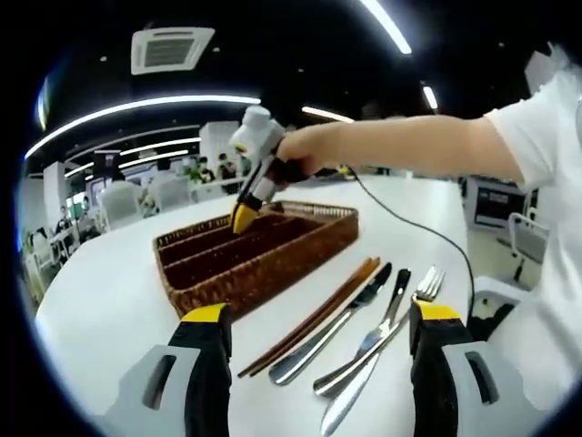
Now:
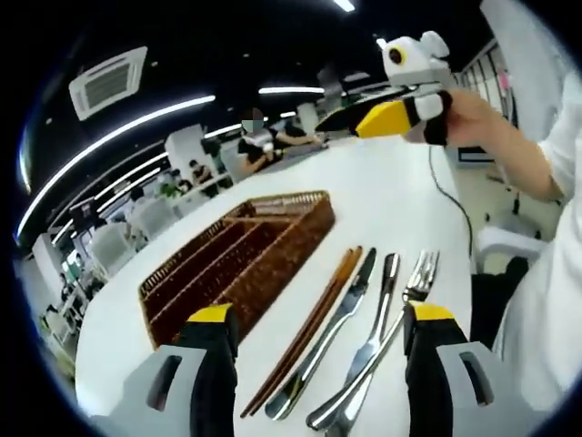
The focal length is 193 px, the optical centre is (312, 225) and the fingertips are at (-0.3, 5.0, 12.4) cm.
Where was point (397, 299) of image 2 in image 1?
[405, 301]
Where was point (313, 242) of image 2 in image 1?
[337, 246]
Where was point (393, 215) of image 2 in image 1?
[409, 242]
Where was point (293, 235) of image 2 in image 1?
[323, 234]
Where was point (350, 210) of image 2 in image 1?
[372, 232]
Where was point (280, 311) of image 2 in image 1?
[300, 291]
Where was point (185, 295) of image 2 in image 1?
[202, 257]
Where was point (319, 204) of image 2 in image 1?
[348, 217]
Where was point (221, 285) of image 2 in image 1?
[241, 259]
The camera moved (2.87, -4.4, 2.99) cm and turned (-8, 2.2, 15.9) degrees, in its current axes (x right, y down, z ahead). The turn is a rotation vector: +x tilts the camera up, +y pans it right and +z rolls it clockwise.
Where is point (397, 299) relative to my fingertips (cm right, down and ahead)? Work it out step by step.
Match in image 1: (405, 301)
Lens distortion: noticeable, but triangulation still works here
Corrected for the turn = (405, 301) rotated by (8, -2.2, -15.9) degrees = (406, 245)
Shift in y = 245 - 299 = -54 px
Pixels from centre = 245 - 225 = 20 px
Depth = (focal length * move down - pixels from centre * move ahead) / shift = (193 * (-4.4) - 20 * 2.99) / (-54) = (-849.2 - 59.8) / (-54) = -909 / (-54) = 16.8 cm
Right of the camera ≈ 8.4 cm
Down from the camera ≈ 7.3 cm
Offset = (right, down, depth) - fingertips = (8.4, 7.3, 16.8) - (-0.3, 5.0, 12.4) = (8.7, 2.3, 4.4) cm
Is that point where the fingertips would close? no
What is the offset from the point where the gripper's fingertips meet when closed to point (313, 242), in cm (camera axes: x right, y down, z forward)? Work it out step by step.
Match in image 1: (337, 246)
Lens distortion: small
Corrected for the turn = (337, 246) rotated by (8, -2.2, -15.9) degrees = (331, 213)
Shift in y = 213 - 242 = -29 px
Pixels from centre = 213 - 225 = -12 px
Depth = (focal length * move down - pixels from centre * move ahead) / shift = (193 * (-4.4) - (-12) * 2.99) / (-29) = (-849.2 - (-35.88)) / (-29) = -813.32 / (-29) = 28.0 cm
Right of the camera = (x - centre x) * depth / focal length = (313 - 312) * 28.0 / 193 = 0.1 cm
Down from the camera = (y - centre y) * depth / focal length = (242 - 225) * 28.0 / 193 = 2.5 cm
Offset = (right, down, depth) - fingertips = (0.1, 2.5, 28.0) - (-0.3, 5.0, 12.4) = (0.4, -2.5, 15.6) cm
Is that point where the fingertips would close? no
